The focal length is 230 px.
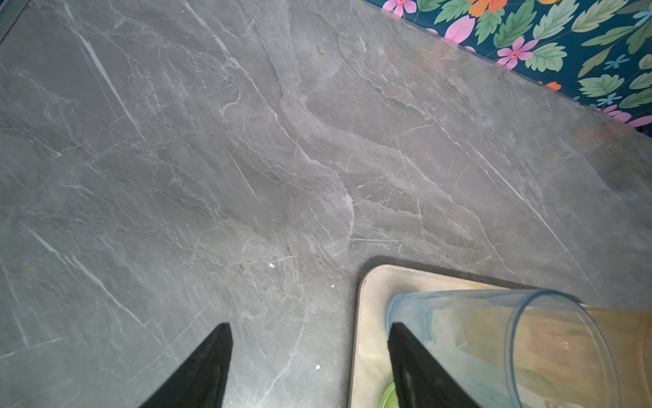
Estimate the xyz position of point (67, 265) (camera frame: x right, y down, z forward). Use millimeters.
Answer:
(-212, 48, 197)

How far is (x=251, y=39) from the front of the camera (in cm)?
29.8

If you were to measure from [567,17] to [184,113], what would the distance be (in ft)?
1.979

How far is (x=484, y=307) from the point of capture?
5.94 inches

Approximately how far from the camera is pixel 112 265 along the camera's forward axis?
0.674 feet

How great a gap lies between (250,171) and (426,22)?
0.419 metres

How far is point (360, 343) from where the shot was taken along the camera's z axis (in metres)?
0.241

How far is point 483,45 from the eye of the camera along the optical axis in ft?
1.419

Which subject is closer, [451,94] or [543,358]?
[543,358]

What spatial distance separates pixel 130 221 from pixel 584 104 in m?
0.854

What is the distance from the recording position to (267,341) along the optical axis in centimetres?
22.3

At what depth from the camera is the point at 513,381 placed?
0.116 meters

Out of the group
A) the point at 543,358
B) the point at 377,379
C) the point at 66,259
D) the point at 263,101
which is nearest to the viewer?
the point at 543,358

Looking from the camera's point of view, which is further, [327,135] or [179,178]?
[327,135]

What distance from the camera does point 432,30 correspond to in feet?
1.381

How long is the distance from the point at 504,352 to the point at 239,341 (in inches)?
7.98

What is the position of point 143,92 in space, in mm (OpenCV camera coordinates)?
(-183, -115, 247)
